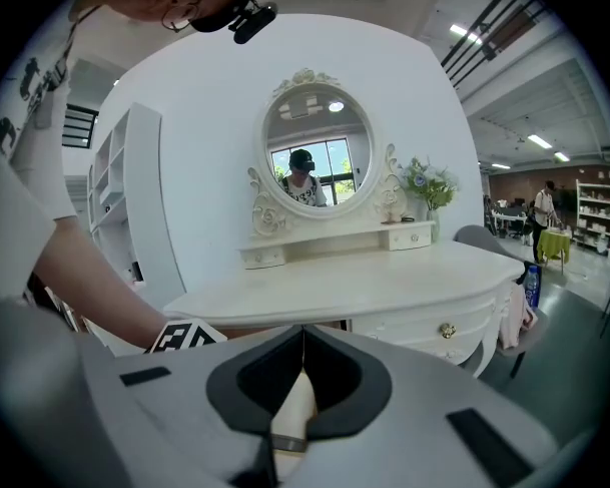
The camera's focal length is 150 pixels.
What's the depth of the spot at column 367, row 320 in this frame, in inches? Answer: approximately 9.6 in
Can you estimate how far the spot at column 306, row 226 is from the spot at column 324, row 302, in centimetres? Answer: approximately 39.3 cm
